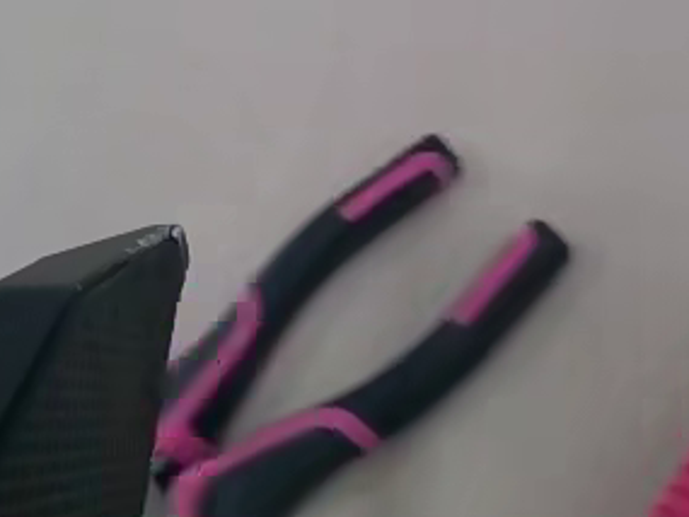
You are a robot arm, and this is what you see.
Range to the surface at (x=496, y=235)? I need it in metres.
Depth: 0.230 m.
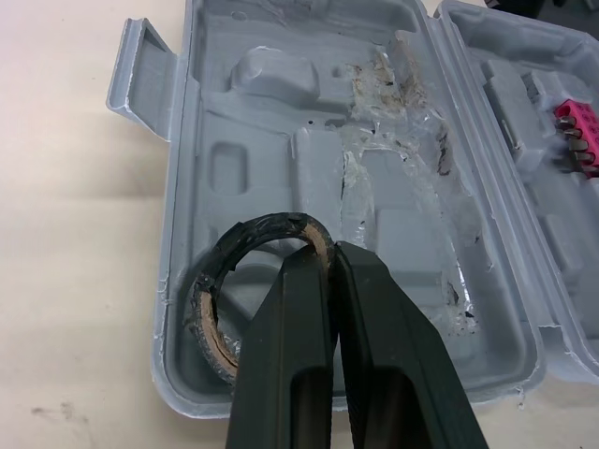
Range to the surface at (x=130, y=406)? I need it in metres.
Depth: 0.110 m.
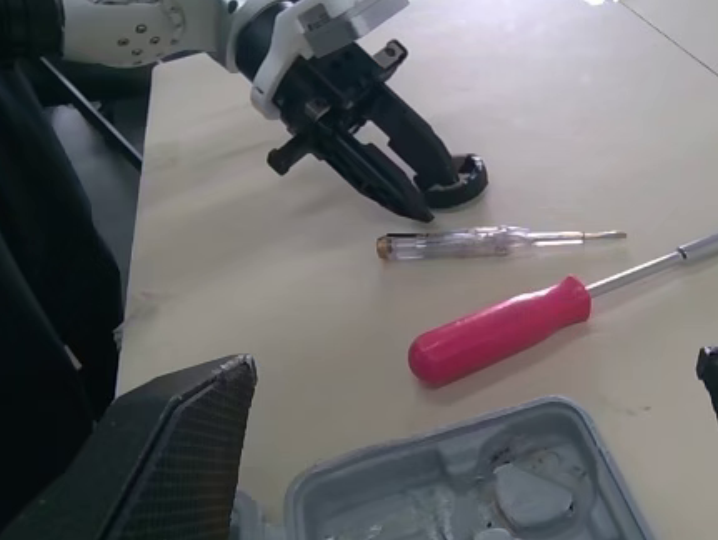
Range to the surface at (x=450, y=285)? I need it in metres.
Depth: 0.361 m.
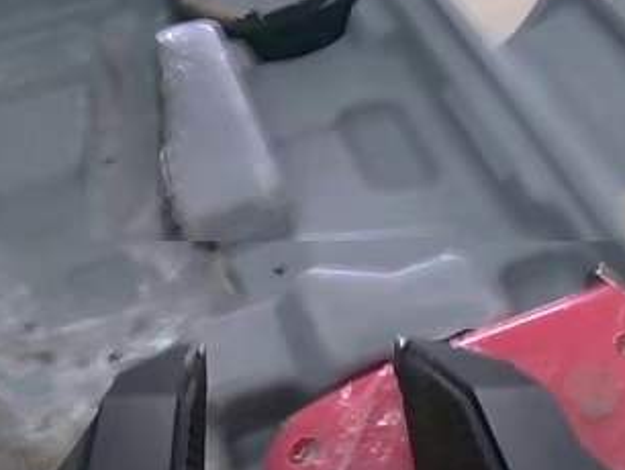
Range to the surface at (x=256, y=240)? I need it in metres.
Depth: 0.155 m.
